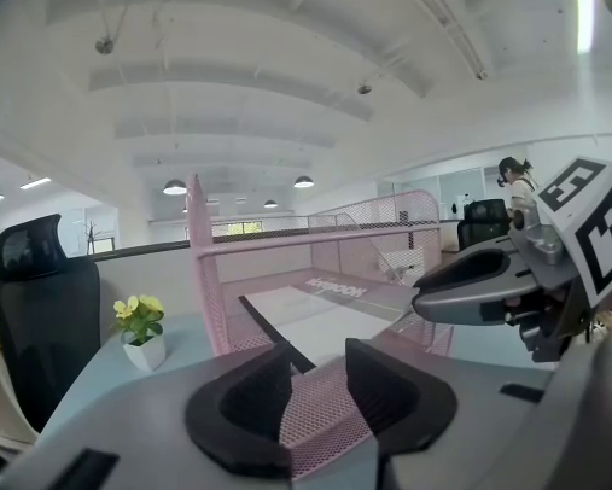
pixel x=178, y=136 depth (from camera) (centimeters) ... 296.6
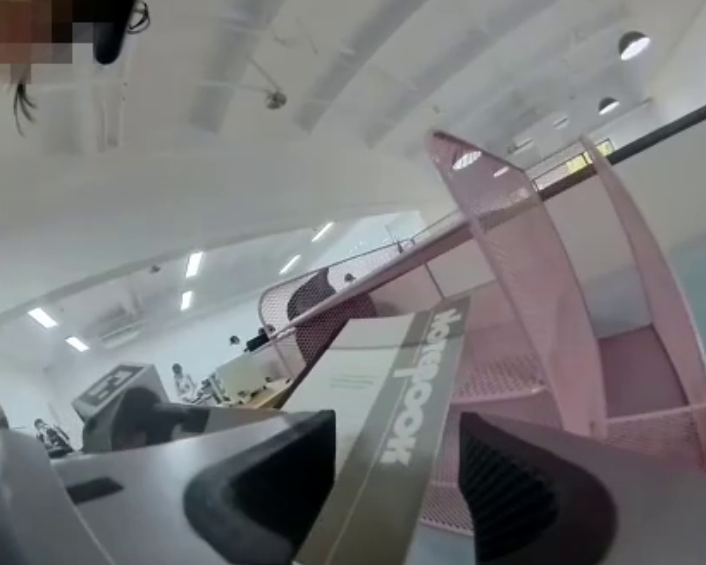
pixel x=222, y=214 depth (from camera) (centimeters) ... 268.6
